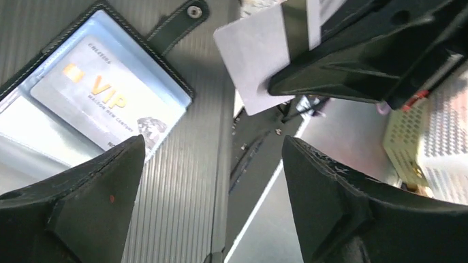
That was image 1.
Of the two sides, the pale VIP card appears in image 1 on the left.
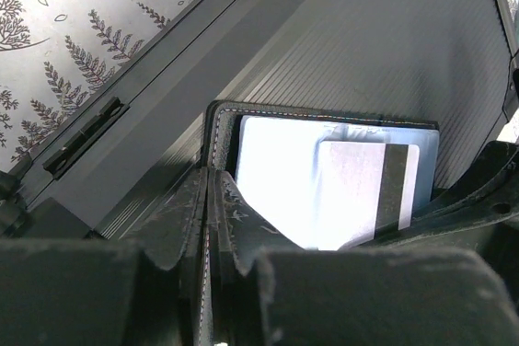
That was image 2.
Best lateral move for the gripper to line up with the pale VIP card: right.
